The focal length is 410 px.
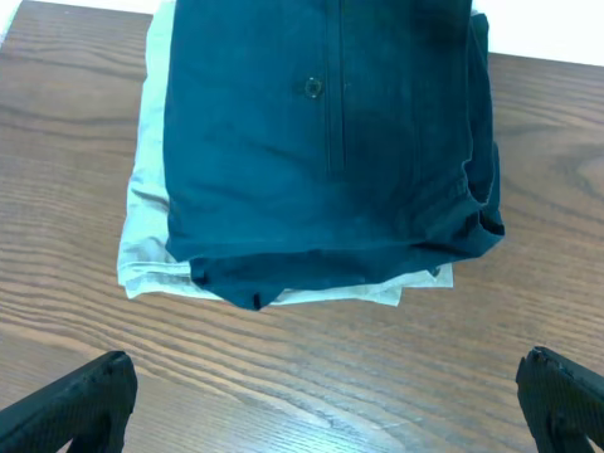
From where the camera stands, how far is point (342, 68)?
0.974ft

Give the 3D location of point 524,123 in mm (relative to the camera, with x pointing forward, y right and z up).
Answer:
(348, 196, 91)

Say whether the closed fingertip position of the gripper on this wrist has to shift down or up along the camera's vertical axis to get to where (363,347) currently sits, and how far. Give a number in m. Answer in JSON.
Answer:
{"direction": "down", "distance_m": 0.066}

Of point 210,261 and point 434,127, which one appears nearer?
point 434,127

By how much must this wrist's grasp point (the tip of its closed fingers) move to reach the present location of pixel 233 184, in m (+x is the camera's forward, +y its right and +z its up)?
(0.205, -0.054, 0.065)

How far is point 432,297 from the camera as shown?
13.03 inches

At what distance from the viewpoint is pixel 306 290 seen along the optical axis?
0.313m

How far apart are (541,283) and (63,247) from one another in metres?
0.434

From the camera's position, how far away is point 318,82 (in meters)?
0.299

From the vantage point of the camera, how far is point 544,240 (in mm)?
324

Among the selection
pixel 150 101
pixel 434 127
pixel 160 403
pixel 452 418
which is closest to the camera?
pixel 434 127

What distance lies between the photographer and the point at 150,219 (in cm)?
35.3

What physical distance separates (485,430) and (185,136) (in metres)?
0.317

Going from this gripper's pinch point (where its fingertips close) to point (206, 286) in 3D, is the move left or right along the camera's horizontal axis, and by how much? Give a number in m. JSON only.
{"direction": "left", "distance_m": 0.080}

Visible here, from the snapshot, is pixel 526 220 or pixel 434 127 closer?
pixel 434 127

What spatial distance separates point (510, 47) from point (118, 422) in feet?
1.359

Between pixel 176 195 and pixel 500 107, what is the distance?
28.8cm

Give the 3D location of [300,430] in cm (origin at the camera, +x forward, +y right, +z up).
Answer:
(32.7, -0.1, -16.4)

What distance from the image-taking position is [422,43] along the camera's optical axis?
28.7 centimetres

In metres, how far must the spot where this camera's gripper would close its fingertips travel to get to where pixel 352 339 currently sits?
0.250

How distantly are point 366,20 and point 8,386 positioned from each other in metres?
0.439

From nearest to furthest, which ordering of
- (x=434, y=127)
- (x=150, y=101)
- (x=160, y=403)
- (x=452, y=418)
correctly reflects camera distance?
(x=434, y=127) → (x=452, y=418) → (x=160, y=403) → (x=150, y=101)

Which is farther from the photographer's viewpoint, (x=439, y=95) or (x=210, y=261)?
(x=210, y=261)

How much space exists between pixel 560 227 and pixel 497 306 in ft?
0.279

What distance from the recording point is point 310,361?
0.338 meters

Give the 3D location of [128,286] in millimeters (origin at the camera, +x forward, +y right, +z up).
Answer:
(349, -144, -50)

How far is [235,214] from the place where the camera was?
0.981 feet
